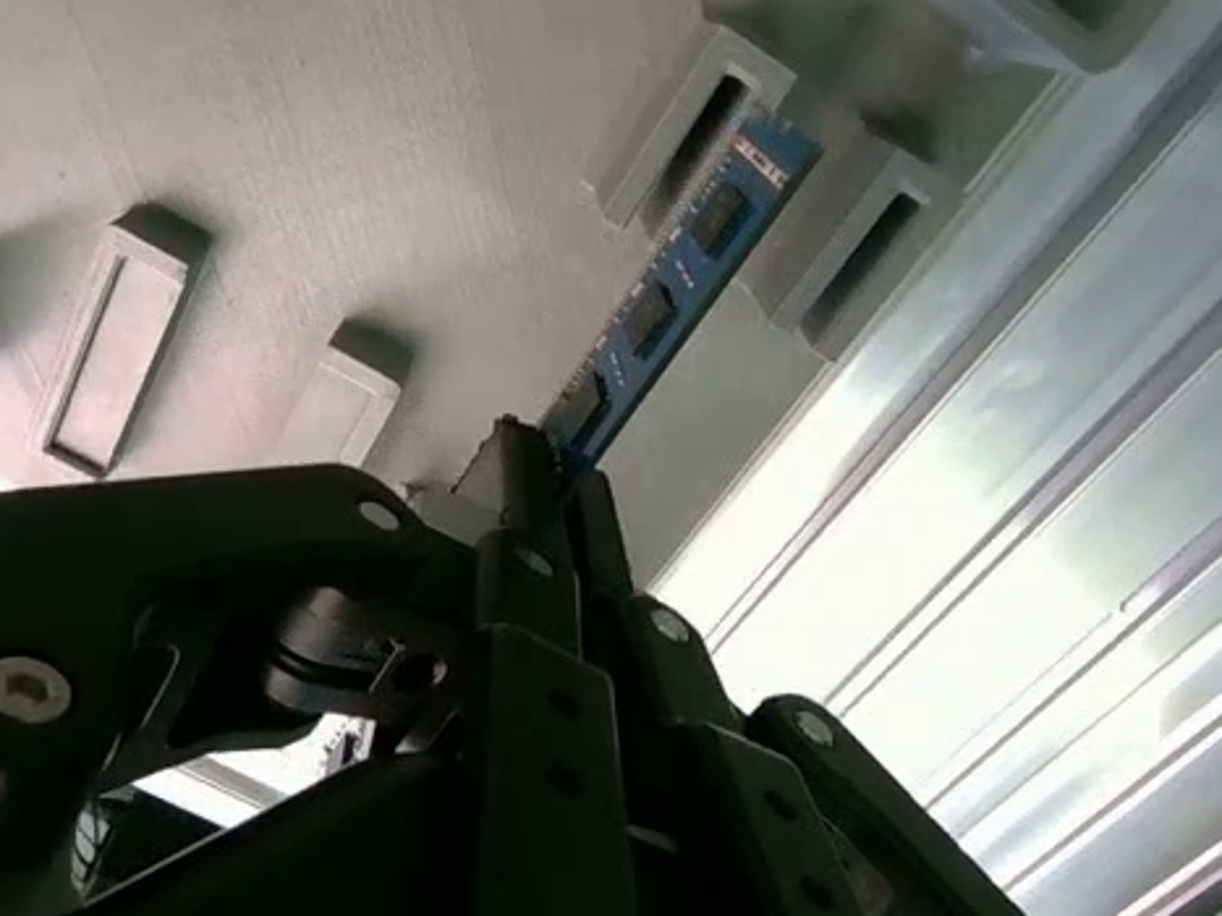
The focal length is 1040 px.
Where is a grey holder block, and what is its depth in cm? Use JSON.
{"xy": [150, 255], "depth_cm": 19.9}
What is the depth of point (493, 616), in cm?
10.9
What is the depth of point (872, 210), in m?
0.173
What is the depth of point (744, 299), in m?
0.206
